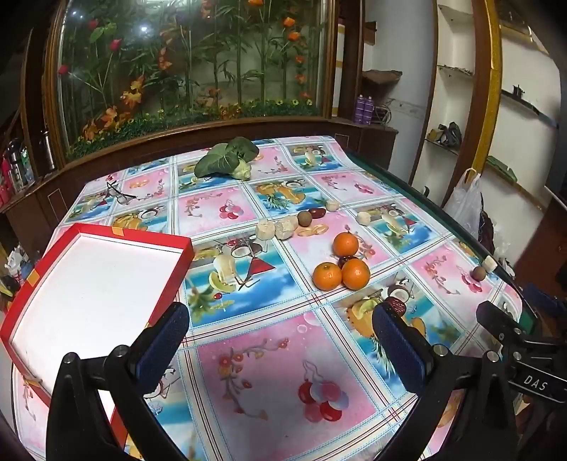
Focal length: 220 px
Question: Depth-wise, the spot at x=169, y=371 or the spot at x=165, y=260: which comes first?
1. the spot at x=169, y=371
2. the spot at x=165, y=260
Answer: 1. the spot at x=169, y=371

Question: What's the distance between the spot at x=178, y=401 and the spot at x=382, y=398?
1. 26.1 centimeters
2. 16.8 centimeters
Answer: 2. 16.8 centimeters

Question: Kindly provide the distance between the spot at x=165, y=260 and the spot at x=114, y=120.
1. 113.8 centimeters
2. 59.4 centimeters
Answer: 1. 113.8 centimeters

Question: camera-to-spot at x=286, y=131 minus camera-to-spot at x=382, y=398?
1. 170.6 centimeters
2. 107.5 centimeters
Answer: 2. 107.5 centimeters

